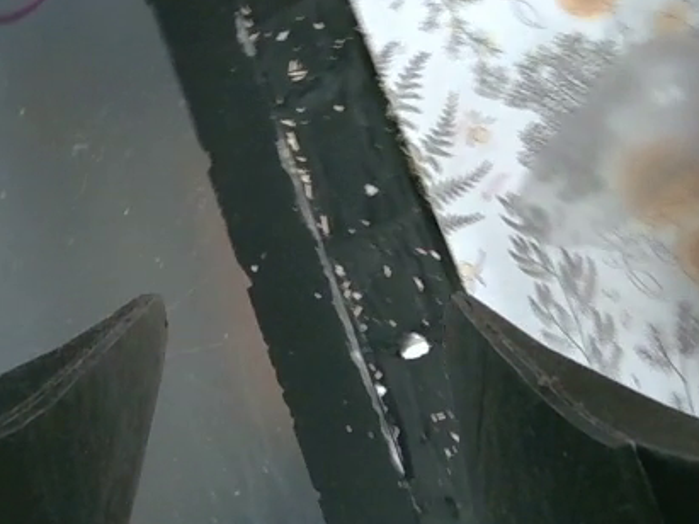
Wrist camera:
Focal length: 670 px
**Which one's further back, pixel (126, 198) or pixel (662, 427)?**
pixel (126, 198)

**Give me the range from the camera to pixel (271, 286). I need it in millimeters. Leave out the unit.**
403

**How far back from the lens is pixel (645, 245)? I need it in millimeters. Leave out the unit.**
333

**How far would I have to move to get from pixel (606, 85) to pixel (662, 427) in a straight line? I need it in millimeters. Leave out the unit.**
293

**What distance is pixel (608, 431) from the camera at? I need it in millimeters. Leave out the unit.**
78

